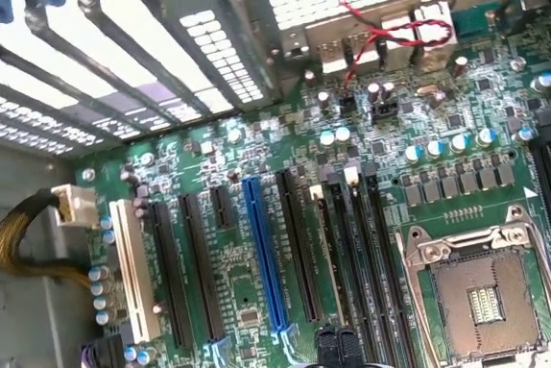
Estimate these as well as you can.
1. Hey, how wide's the empty processor socket @ 481,304 in metres?
I'd put it at 0.048 metres.
2. Let me know the depth of the empty processor socket @ 481,304. Measure in metres.
Around 0.212 metres.
